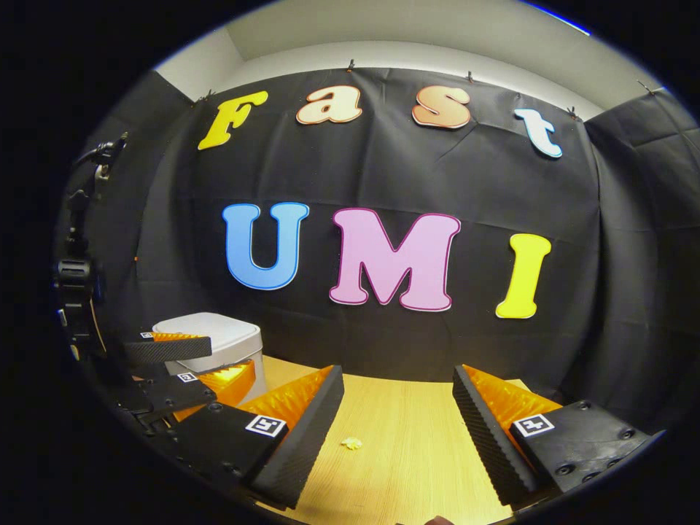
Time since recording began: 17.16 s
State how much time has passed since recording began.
17.16 seconds
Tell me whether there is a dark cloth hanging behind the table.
Yes, a black cloth hangs behind the table.
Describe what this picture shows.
A fisheye view shows black and orange gripper fingers over a light wooden table, with a white container to the left and colourful letters spelling "Fast UMI" on a black cloth behind.
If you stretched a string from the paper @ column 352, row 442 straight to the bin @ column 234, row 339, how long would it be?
35.8 centimetres.
